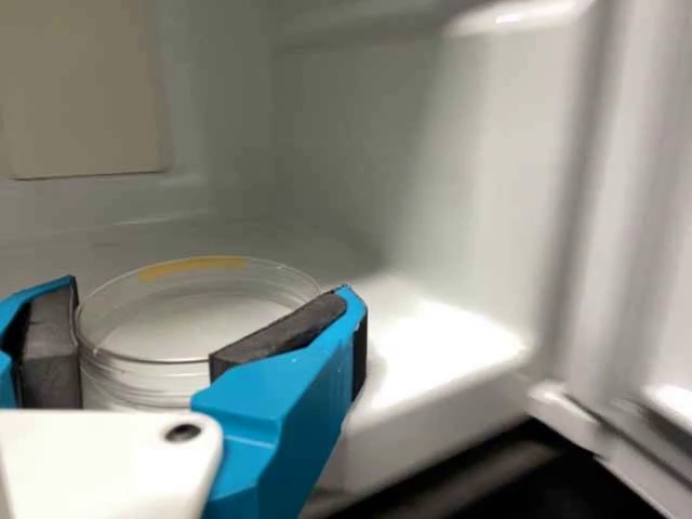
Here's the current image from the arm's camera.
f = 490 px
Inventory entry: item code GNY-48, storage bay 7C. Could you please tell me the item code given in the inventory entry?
GNY-48
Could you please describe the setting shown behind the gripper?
The inside of a white, fridge-like compartment
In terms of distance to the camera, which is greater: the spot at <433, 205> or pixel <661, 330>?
spot at <433, 205>
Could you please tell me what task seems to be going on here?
Moving a clear round dish with a gripper
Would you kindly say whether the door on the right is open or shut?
Open
